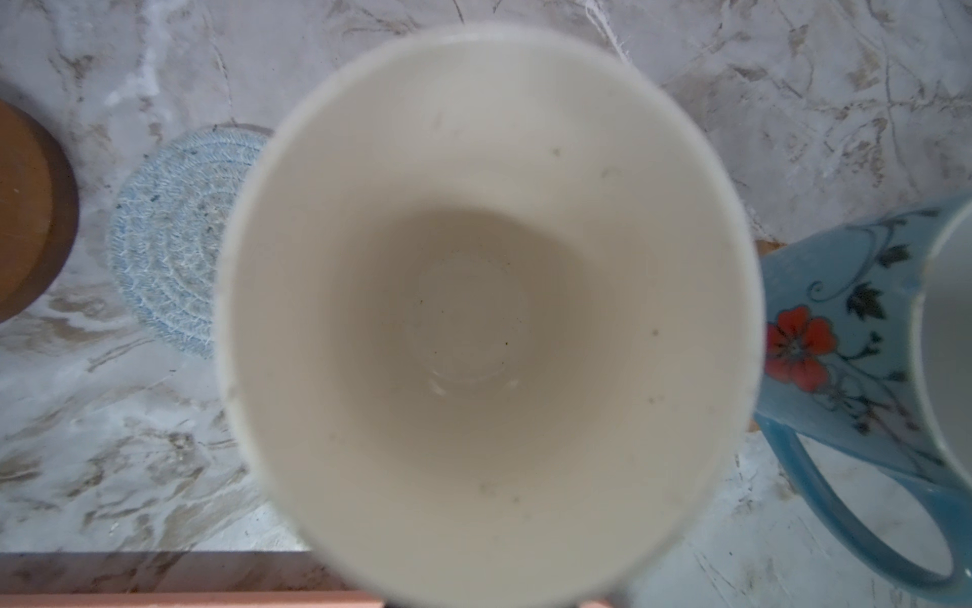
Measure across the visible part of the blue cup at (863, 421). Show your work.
Physical size ≈ 11.7 cm
Opposite edges: (863, 223), (863, 561)
Apparent size = 561 - 223 = 338 px
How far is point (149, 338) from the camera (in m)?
0.165
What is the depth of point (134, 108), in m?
0.169
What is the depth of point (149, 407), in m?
0.163
